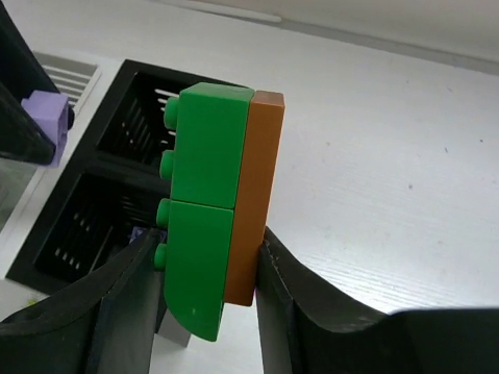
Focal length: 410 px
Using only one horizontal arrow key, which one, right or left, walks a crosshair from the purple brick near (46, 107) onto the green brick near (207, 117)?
right
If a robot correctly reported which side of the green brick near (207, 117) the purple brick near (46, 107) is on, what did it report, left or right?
left
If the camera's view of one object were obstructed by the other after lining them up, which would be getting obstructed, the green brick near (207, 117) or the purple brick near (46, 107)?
the purple brick
